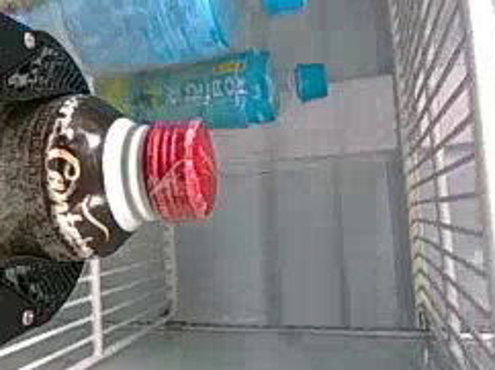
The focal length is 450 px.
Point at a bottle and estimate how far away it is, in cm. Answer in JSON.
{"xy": [29, 178], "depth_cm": 13.6}
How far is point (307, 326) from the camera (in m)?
0.490
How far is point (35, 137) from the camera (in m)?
0.138
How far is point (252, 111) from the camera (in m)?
0.370
